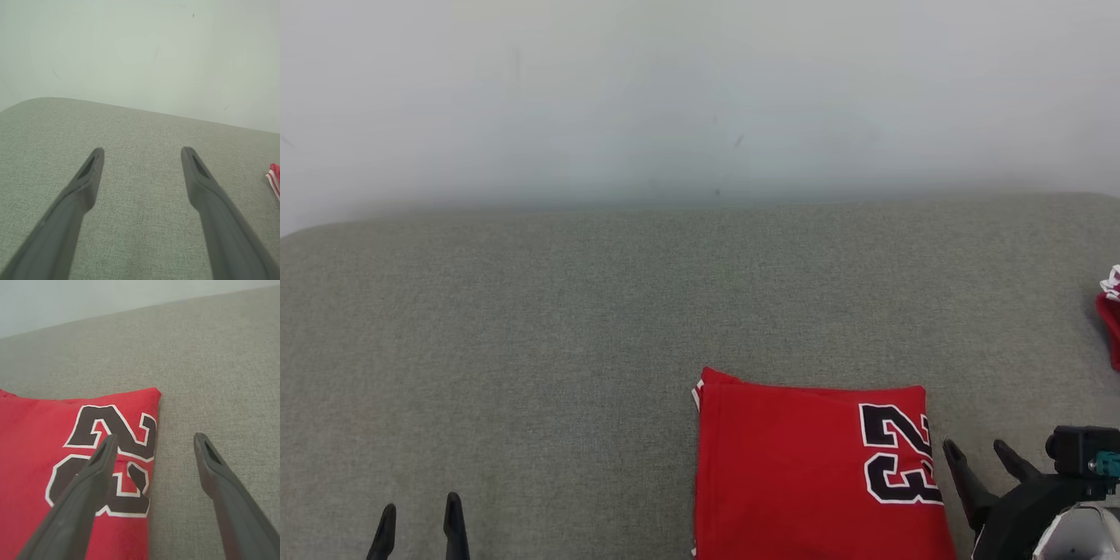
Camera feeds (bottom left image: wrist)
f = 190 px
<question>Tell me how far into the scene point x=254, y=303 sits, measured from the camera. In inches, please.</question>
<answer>11.1 inches</answer>
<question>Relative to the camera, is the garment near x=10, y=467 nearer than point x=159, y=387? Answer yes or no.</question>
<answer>yes</answer>
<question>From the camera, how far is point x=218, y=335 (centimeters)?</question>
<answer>24.5 centimeters</answer>
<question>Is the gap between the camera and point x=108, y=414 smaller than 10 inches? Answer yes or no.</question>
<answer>yes</answer>
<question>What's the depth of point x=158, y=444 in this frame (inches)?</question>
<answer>6.9 inches</answer>
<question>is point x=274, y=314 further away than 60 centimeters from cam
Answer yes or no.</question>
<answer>no</answer>
